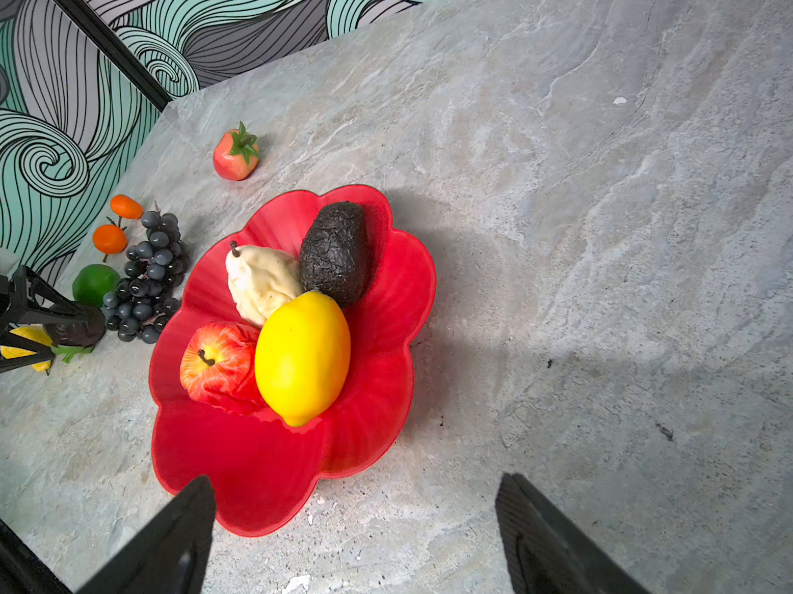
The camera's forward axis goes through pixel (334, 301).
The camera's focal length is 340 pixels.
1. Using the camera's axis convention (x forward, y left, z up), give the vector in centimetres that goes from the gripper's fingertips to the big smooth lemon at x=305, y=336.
(13.8, 3.1, 2.6)
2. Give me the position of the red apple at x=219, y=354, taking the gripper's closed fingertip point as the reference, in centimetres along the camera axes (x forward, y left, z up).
(15.8, 9.6, 1.2)
